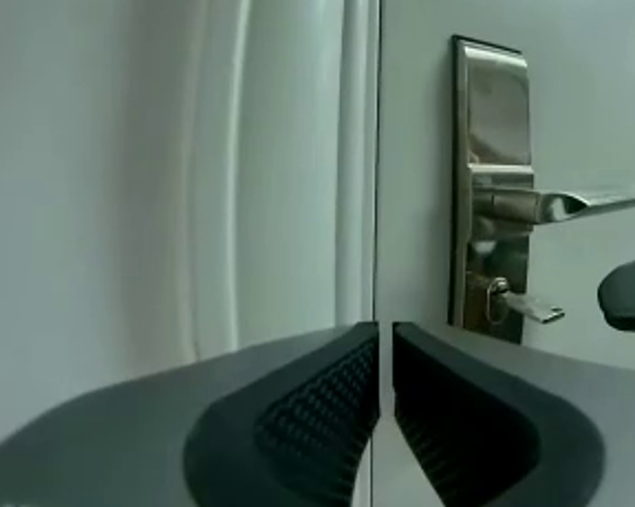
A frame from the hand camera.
**which is nearer, the surface at (358, 331) or the surface at (111, 102)**
I'd say the surface at (358, 331).

**Given the surface at (494, 42) and the surface at (190, 40), return the one farther from the camera.**
I'd go with the surface at (494, 42).

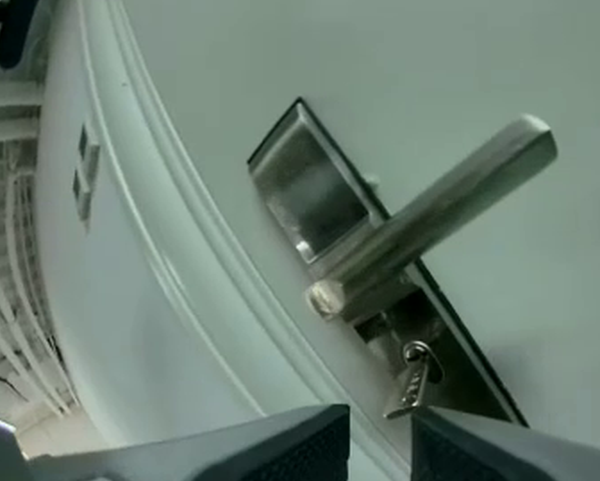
**which is nearer, the surface at (277, 315) or the small silver key at pixel (413, 383)**
I'd say the small silver key at pixel (413, 383).

**Given the surface at (225, 74) and the surface at (181, 301), return the one farther from the camera.**
I'd go with the surface at (181, 301).

